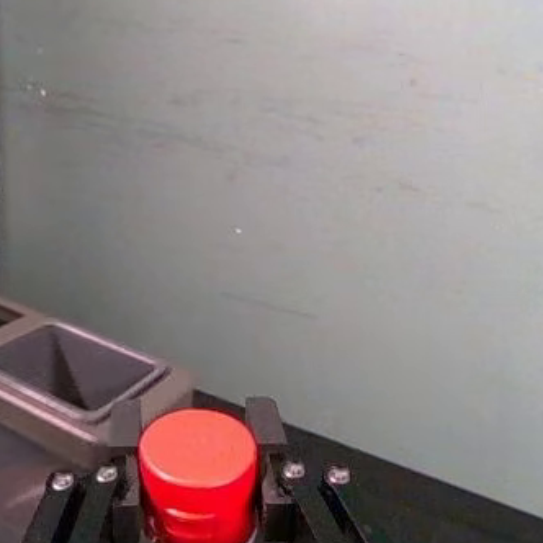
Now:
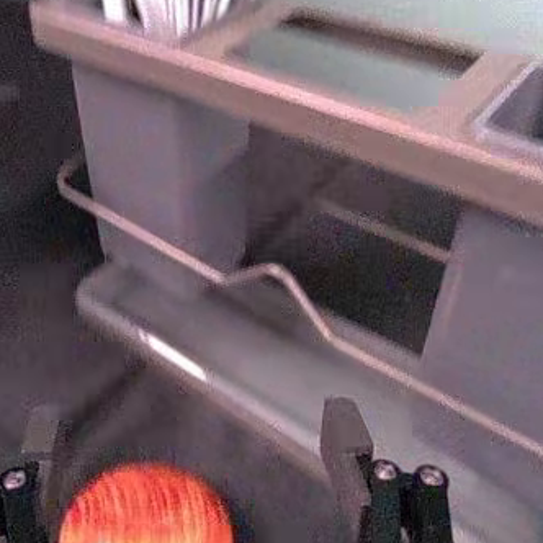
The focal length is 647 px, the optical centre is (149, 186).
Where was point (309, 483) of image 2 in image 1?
out of view
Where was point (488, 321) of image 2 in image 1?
[4, 499]
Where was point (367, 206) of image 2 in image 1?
hidden
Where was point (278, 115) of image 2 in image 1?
out of view
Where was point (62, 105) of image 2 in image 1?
out of view
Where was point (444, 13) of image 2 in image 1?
[191, 276]
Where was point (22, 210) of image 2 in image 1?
out of view
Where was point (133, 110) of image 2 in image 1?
out of view
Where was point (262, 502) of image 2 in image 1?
out of view
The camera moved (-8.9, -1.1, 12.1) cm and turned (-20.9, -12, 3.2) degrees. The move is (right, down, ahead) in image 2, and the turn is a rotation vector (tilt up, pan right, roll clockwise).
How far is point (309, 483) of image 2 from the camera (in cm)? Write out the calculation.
Match in image 1: out of view, so can't triangulate
Depth by eye ≈ 25.4 cm
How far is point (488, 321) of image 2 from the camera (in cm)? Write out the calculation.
Match in image 1: (4, 499)
Lens distortion: small
With the camera's turn undone = (4, 499) rotated by (20.9, 12, -3.2) degrees = (160, 241)
Shift in x = 160 − 488 = -328 px
Pixels from centre = 160 − 149 = 11 px
Depth = (focal length × move right − pixels from centre × move ahead) / shift = (647 × (-8.9) − 11 × 12.1) / (-328) = (-5758.3 − 133.1) / (-328) = -5891.4 / (-328) = 18.0 cm
